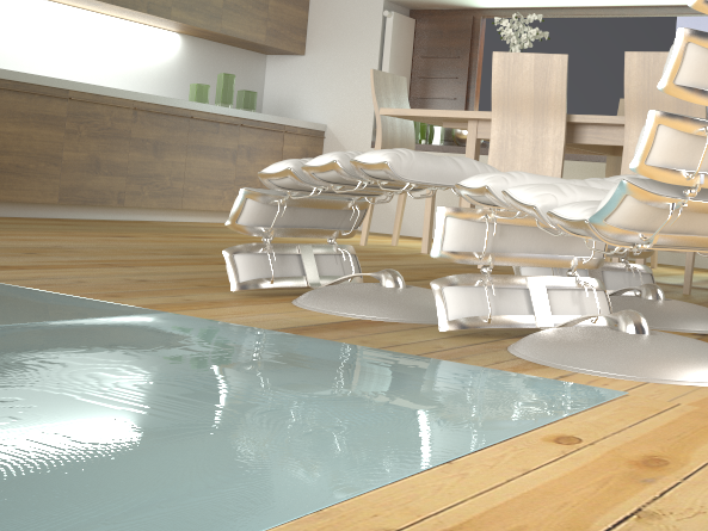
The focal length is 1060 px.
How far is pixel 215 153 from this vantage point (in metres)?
7.25

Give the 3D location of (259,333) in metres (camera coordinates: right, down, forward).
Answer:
(-0.20, 0.14, 2.29)

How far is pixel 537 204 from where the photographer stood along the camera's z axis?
86.1 inches

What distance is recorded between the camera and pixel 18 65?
659 centimetres

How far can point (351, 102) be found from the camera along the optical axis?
321 inches

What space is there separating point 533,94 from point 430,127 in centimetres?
318

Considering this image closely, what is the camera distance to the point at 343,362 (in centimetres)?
201

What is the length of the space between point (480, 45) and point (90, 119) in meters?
3.16

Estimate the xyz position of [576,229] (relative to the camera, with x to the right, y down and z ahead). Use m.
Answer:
(0.45, -0.07, 2.11)

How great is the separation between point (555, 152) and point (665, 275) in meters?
1.25

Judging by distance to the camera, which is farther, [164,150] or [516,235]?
[164,150]

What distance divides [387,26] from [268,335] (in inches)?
239

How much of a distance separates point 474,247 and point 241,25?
5596 mm

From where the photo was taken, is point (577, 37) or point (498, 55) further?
point (577, 37)

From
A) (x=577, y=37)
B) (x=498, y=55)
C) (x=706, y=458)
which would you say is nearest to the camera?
(x=706, y=458)

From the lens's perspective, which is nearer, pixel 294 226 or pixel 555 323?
pixel 555 323

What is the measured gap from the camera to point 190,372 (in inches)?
70.2

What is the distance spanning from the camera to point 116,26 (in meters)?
7.21

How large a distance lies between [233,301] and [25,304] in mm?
574

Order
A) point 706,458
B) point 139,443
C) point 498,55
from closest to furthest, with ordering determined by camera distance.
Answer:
point 139,443 < point 706,458 < point 498,55

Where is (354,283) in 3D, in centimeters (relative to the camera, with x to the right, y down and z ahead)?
(0, 5, 299)

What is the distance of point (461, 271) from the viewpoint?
464 centimetres

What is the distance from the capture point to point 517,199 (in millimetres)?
2231
